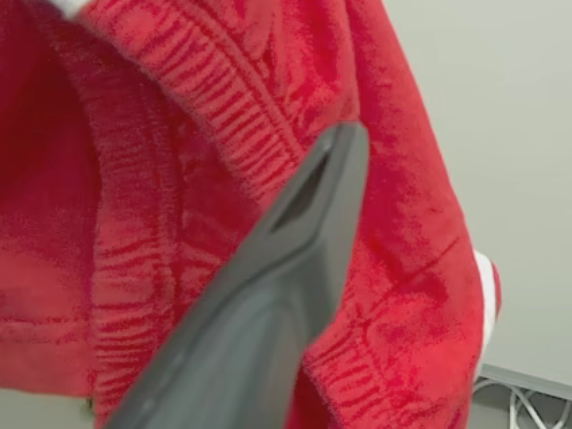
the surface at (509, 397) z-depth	0.890 meters
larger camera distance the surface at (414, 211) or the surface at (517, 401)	The surface at (517, 401)
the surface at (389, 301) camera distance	0.166 meters
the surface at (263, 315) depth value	0.085 meters
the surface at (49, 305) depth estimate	0.164 meters
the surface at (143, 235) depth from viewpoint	0.156 meters
